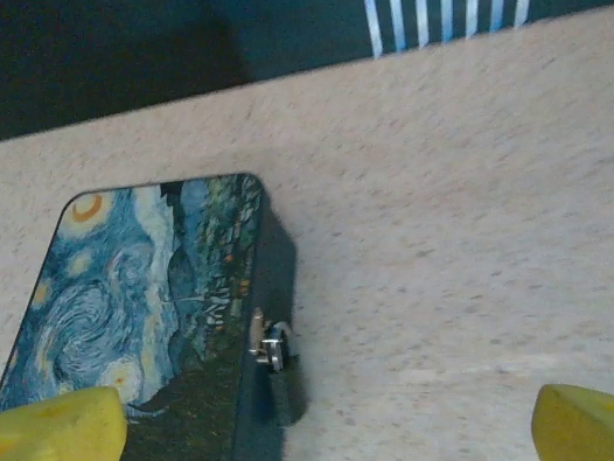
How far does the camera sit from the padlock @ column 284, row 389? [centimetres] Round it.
23 cm.
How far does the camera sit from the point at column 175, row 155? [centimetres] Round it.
38 cm.
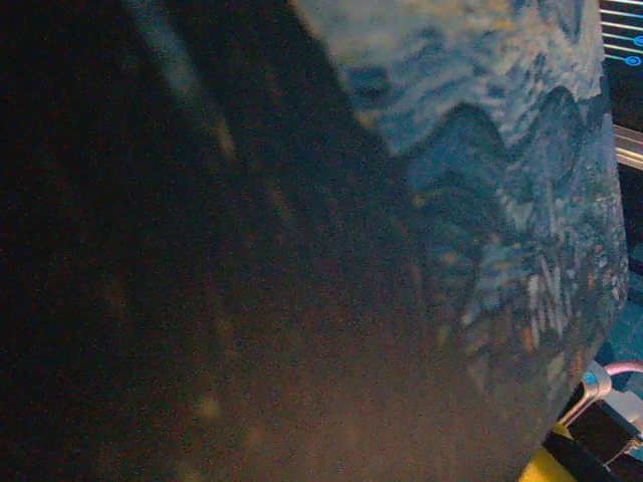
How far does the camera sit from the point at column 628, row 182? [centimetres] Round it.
62 cm.
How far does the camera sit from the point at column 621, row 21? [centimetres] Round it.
45 cm.
